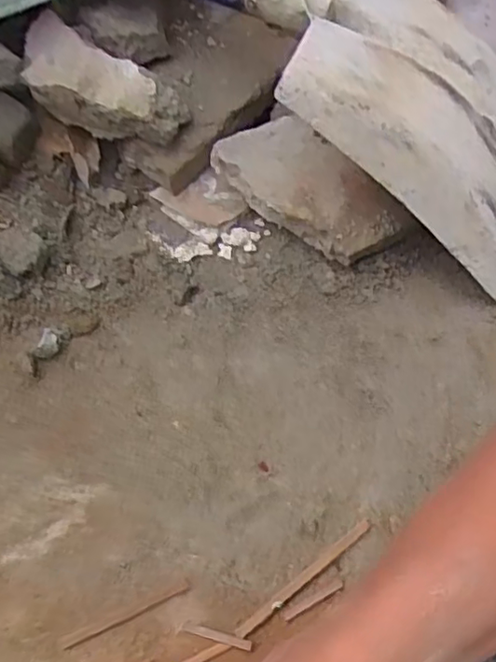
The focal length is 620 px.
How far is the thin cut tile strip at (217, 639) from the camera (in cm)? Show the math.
Edges: (183, 625), (252, 647)
Physical size ≈ 5.2 cm
Size in the image = √((252 − 183)² + (647 − 625)²) = 72 px
Distance from the camera = focal length × physical size ÷ size in the image = 620 × 5.2 ÷ 72 = 44.8 cm
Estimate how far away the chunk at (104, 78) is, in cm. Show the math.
Edges: (25, 40), (177, 134)
Physical size ≈ 16.2 cm
Size in the image = √((177 − 25)² + (134 − 40)²) = 179 px
Distance from the camera = focal length × physical size ÷ size in the image = 620 × 16.2 ÷ 179 = 56.1 cm
